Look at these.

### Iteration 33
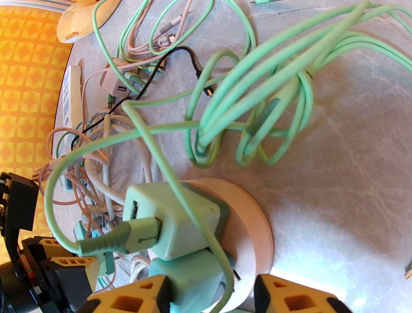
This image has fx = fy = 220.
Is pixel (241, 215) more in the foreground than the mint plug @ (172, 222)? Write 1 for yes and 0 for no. 0

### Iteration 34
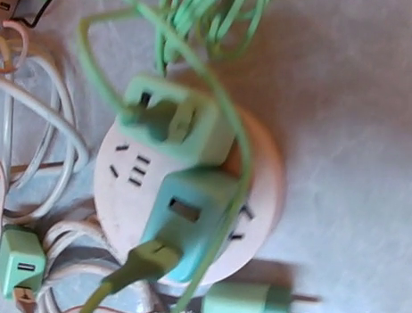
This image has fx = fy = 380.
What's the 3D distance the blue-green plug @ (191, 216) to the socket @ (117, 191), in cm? 7.5 centimetres
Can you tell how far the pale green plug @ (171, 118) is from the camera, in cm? 14.0 centimetres
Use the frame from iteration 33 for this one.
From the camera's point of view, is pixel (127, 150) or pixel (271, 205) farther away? pixel (127, 150)
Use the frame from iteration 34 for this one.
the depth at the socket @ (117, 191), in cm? 19.8 centimetres
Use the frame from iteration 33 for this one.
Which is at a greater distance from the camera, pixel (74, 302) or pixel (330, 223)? pixel (74, 302)
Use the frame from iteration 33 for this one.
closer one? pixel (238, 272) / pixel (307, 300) pixel (307, 300)
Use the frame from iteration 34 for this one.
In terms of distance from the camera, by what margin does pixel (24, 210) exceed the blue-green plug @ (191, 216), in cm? 12.1 centimetres
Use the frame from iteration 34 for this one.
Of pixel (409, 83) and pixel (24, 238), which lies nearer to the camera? pixel (409, 83)
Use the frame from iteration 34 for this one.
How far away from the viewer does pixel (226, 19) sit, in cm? 19.3 centimetres
